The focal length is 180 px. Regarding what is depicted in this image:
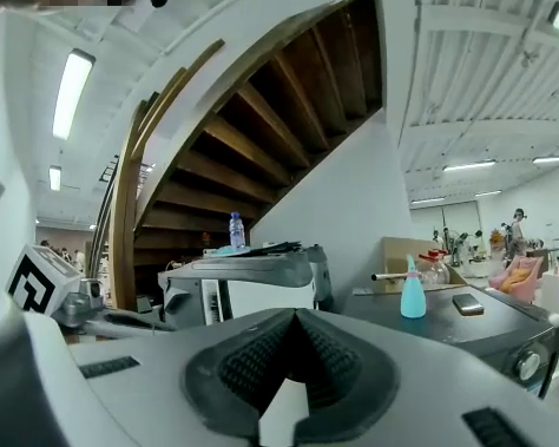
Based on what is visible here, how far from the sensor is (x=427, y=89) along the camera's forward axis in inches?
48.67

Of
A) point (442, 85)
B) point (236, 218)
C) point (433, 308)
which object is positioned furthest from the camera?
point (442, 85)

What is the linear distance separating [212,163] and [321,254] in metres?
1.127

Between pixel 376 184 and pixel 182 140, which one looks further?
pixel 376 184

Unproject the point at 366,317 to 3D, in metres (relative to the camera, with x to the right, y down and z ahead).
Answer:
(0.289, 0.326, 0.521)

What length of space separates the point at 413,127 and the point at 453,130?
2.262 feet

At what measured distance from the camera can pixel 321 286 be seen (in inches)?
51.95

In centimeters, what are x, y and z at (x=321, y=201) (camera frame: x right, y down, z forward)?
(44.1, -23.9, 183.0)

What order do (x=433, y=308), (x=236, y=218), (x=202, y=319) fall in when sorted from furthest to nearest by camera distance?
(x=236, y=218) → (x=202, y=319) → (x=433, y=308)

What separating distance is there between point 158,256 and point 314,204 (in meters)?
1.653

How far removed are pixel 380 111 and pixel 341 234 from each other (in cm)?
145.8

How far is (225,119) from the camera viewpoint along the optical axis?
107.5 centimetres

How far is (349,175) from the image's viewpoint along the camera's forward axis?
5.688 ft

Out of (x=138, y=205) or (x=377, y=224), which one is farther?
(x=377, y=224)

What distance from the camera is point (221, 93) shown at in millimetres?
798

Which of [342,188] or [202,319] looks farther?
[342,188]

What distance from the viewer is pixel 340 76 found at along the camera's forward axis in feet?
3.693

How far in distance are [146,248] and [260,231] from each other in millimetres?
1177

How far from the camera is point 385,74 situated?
3.473 ft

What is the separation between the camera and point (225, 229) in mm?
1952

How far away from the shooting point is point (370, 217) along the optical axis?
5.378 feet

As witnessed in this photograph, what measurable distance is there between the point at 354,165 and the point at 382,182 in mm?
347

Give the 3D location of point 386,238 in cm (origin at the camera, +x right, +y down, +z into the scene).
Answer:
(101.9, 15.3, 151.7)
